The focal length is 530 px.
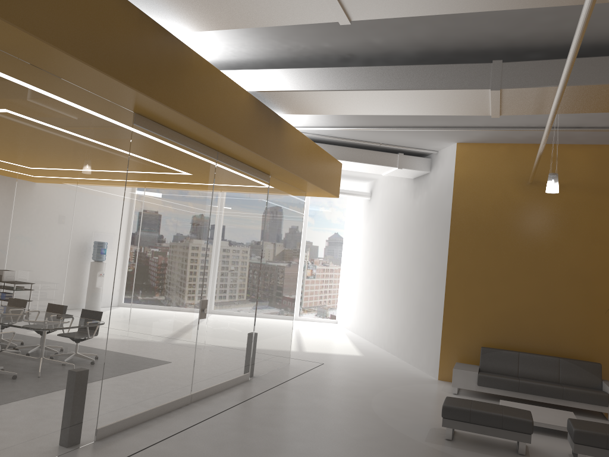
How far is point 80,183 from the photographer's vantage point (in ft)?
15.6

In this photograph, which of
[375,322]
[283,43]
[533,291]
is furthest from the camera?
[375,322]

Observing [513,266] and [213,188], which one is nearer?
[213,188]

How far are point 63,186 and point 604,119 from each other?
295 inches

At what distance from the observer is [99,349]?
16.8 feet

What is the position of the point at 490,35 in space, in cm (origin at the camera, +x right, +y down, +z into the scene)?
(196, -203, 556)

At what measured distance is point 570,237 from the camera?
931 cm

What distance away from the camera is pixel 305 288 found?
1765cm

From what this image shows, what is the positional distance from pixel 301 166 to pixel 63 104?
4.46 meters

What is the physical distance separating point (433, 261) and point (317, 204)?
25.2ft

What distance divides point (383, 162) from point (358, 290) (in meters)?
5.57

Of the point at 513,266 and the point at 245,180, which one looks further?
the point at 513,266

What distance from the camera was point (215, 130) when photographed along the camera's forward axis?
233 inches

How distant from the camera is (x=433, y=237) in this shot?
10745mm

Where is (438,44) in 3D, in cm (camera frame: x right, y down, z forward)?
(150, -206, 591)

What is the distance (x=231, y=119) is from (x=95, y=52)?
2.23 m

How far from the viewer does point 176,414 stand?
6254 mm

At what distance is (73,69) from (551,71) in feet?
15.3

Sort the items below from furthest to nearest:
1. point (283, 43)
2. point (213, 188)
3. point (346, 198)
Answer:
point (346, 198) → point (213, 188) → point (283, 43)

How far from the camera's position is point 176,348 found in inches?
252

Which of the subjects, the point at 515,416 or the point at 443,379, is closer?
the point at 515,416

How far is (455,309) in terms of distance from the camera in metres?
9.85

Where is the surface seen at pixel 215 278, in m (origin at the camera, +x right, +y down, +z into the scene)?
(-1.21, 0.68, 7.16)
